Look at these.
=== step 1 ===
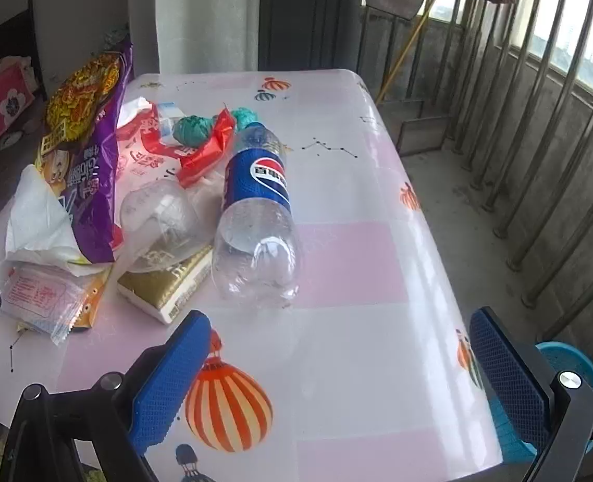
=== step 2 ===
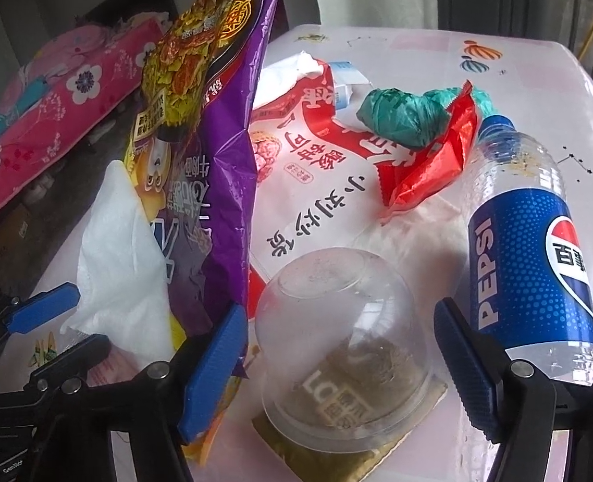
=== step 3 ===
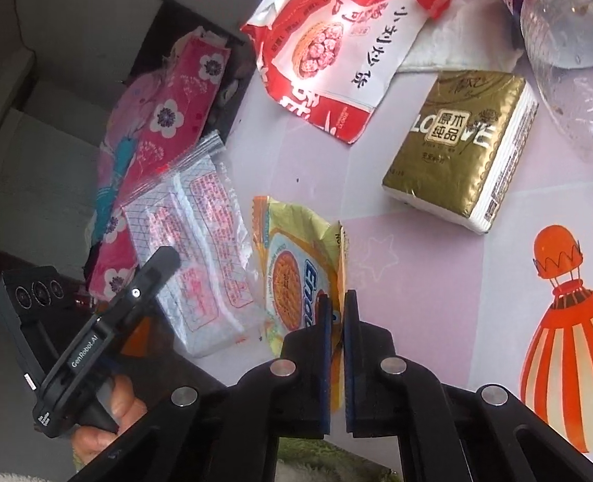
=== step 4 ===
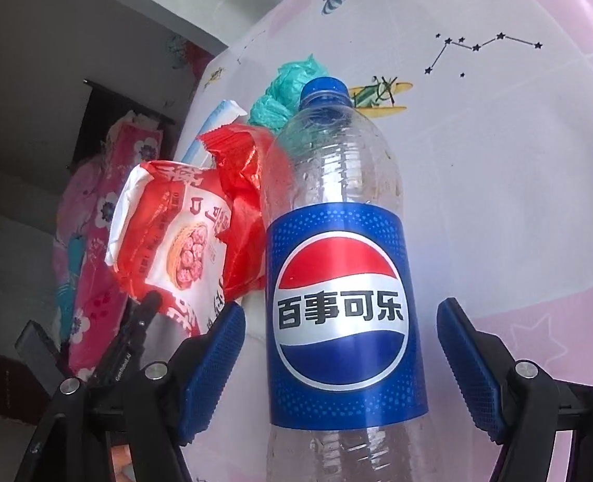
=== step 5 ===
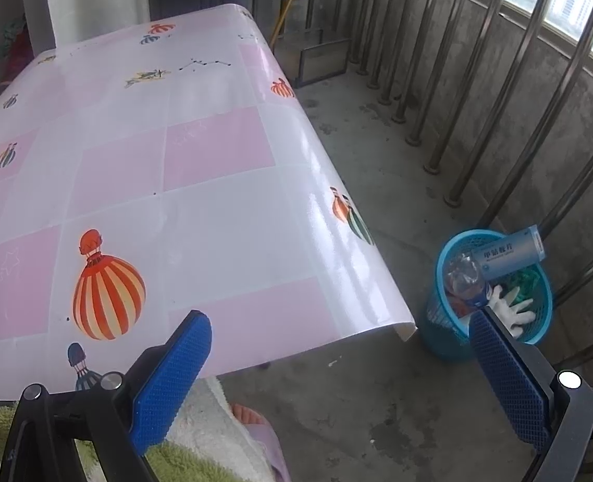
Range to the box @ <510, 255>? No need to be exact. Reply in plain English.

The camera is separated from the box @ <510, 255> by 50 centimeters.

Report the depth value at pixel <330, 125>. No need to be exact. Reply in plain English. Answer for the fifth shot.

The distance between the camera and pixel <330, 125> comes out to 110 centimeters.

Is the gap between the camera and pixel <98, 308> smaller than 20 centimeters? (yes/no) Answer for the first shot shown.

No

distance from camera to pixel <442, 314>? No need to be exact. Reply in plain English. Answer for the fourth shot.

The depth at pixel <442, 314> is 10 centimeters.

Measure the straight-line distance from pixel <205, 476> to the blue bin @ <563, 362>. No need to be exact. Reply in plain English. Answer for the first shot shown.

distance from pixel <205, 476> to the blue bin @ <563, 362> is roughly 67 centimeters

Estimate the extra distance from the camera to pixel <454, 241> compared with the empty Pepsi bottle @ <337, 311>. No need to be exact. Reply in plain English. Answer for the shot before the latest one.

Along the optical axis, pixel <454, 241> is offset behind the empty Pepsi bottle @ <337, 311> by 5 centimeters.

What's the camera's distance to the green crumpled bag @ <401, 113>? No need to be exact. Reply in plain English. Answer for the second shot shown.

Measured from the camera, the green crumpled bag @ <401, 113> is 21 centimeters away.

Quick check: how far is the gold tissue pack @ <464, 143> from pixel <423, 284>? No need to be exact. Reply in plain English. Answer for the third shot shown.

As the crow flies, the gold tissue pack @ <464, 143> to pixel <423, 284> is 7 centimeters.

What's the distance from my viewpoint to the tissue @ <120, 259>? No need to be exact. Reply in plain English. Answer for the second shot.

Measured from the camera, the tissue @ <120, 259> is 18 centimeters away.

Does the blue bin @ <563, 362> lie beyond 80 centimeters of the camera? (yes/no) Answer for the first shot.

No

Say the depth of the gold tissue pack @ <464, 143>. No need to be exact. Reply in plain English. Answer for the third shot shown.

As far as I can tell, the gold tissue pack @ <464, 143> is 12 centimeters from the camera.

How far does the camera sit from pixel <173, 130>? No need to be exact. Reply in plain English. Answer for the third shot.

Measured from the camera, pixel <173, 130> is 188 centimeters away.

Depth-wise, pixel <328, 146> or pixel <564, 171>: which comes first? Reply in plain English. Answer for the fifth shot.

Of pixel <328, 146> and pixel <564, 171>, the one in front from the camera's view is pixel <564, 171>.

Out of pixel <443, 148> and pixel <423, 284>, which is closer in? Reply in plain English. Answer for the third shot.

Of pixel <443, 148> and pixel <423, 284>, the lower depth value goes to pixel <443, 148>.

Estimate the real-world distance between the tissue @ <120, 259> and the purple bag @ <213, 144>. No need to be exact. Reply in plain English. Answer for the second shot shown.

The straight-line distance between the tissue @ <120, 259> and the purple bag @ <213, 144> is 12 centimeters.

